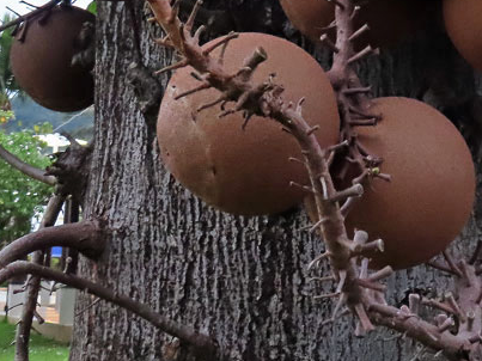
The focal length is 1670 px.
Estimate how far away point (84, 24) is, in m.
1.778
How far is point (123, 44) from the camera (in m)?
1.726
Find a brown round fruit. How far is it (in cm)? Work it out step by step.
Location: (237, 144)
Edge pixels: (194, 193), (306, 53)
Size in pixels = √((306 - 194)² + (193 - 53)²) = 179 px
Real size ≈ 15.3 cm
Distance from the camera = focal length · real size / size in pixels = 1670 · 15.3 / 179 = 142.7 cm
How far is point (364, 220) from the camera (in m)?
1.448
